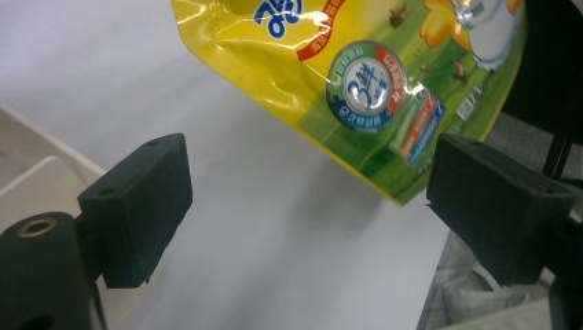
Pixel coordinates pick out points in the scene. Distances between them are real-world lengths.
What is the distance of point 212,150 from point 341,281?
0.127 metres

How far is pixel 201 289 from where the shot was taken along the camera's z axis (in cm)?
16.6

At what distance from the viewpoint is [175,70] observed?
263 mm

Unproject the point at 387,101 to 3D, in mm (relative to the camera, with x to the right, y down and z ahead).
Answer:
(46, -31, 142)

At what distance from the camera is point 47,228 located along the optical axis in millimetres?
61

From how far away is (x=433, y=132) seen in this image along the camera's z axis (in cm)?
15.3

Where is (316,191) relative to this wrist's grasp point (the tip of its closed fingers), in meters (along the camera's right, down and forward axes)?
(0.014, 0.024, 0.108)

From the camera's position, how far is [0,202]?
0.125 meters

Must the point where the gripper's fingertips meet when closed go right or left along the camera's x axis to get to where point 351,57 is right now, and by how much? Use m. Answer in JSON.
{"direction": "right", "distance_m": 0.022}

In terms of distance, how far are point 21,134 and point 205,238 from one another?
0.368ft

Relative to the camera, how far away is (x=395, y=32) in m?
0.138

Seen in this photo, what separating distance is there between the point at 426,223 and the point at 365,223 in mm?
48

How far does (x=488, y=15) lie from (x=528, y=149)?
4.215 feet

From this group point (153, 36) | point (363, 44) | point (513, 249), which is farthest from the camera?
point (153, 36)

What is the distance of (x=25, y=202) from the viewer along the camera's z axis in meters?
0.134

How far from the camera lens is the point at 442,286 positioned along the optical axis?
232 mm

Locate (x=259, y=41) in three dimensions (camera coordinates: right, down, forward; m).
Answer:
(-0.013, -0.051, 0.123)

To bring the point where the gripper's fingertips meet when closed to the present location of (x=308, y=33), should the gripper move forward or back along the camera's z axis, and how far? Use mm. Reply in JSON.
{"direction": "forward", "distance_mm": 20}

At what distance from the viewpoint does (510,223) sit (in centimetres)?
6.5

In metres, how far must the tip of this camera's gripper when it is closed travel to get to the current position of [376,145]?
0.054

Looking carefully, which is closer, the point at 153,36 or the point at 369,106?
the point at 369,106

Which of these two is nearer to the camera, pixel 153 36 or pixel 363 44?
pixel 363 44

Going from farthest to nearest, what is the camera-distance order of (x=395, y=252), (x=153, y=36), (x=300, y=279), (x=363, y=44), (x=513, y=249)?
(x=153, y=36)
(x=395, y=252)
(x=300, y=279)
(x=363, y=44)
(x=513, y=249)

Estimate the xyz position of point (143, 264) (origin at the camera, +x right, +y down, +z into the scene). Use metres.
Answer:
(-0.035, 0.023, 0.070)

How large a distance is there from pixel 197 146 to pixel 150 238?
0.510ft

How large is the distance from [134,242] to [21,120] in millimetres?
134

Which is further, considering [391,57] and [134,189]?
[391,57]
